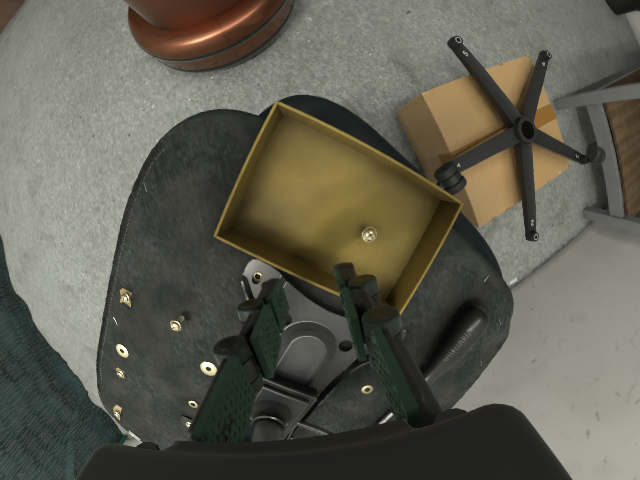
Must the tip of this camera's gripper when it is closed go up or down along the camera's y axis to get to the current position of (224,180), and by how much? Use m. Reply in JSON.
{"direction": "up", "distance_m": 0.091}

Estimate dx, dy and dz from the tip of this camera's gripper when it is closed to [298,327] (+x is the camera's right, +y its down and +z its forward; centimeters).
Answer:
(-1.5, 4.9, 9.8)

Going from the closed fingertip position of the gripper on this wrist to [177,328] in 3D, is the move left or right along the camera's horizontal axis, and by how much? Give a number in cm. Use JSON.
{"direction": "left", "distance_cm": 14.0}

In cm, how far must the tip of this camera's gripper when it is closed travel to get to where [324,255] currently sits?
9.3

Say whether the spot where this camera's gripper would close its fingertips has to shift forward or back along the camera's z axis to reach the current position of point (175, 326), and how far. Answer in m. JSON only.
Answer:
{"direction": "forward", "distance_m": 0.086}

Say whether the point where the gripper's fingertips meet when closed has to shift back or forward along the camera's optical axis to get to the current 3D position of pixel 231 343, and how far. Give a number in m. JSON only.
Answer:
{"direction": "back", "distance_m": 0.057}

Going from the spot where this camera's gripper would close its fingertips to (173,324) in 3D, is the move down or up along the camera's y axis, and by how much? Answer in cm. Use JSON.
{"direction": "down", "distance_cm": 4.9}

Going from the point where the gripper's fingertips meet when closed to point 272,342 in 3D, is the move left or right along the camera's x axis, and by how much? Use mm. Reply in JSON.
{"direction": "left", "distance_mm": 18}

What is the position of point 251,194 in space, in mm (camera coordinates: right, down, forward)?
(-61, -41, 241)

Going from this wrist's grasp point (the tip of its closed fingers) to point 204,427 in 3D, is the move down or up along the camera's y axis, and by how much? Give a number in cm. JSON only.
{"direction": "down", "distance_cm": 1.8}

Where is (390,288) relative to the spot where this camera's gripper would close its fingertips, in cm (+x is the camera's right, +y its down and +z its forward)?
(7.5, 1.1, 9.9)

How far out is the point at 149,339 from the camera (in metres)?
0.279

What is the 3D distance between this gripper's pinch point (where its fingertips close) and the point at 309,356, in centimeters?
12.9

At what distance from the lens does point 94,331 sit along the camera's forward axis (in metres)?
0.920

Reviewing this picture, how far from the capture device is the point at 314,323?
10.46 inches

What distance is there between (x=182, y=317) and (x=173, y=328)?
1.9 cm

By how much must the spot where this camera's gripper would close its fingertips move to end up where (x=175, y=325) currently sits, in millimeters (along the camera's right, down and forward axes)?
(-142, 50, 83)

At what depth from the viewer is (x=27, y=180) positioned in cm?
75.1
